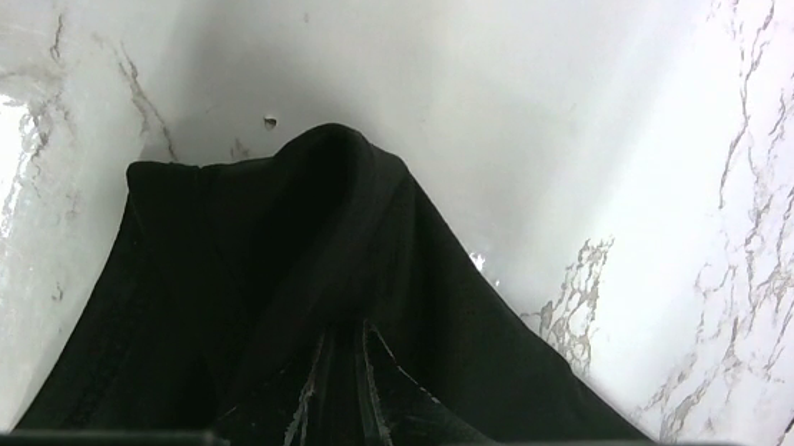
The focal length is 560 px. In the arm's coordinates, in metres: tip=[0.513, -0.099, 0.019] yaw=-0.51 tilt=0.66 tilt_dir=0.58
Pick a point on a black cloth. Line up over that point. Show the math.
Black cloth: pixel (239, 259)
Where the gripper would land: (339, 333)
Offset right in the picture ~ -0.025 m
Offset up in the picture ~ 0.023 m
Picture right, in the arm's axes = (cos(yaw), sin(yaw)) = (cos(-0.51), sin(-0.51)) = (0.873, -0.488)
Picture up, in the arm's axes = (-sin(yaw), cos(yaw)) = (0.488, 0.873)
Move = offset right * picture right + offset up * picture up = -0.025 * (0.873, -0.488) + 0.023 * (0.488, 0.873) = (-0.011, 0.032) m
Goal = tip + move = (0.513, -0.099) + (-0.011, 0.032) = (0.502, -0.067) m
Length of the move = sqrt((-0.011)**2 + 0.032**2) = 0.034 m
Already lined up (within 0.02 m)? 0.034 >= 0.02, so no
